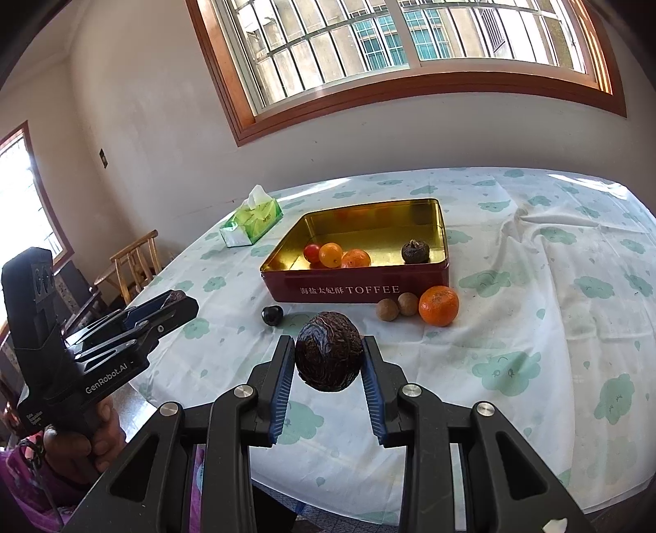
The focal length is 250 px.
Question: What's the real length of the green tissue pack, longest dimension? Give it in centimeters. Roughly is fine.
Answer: ~16 centimeters

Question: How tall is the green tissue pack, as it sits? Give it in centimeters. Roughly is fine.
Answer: ~8 centimeters

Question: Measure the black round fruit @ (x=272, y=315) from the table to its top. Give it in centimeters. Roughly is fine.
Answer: ~2 centimeters

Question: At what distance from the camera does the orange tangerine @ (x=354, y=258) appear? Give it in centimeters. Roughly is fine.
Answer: ~31 centimeters

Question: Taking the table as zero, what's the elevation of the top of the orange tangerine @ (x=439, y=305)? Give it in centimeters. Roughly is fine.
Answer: ~3 centimeters

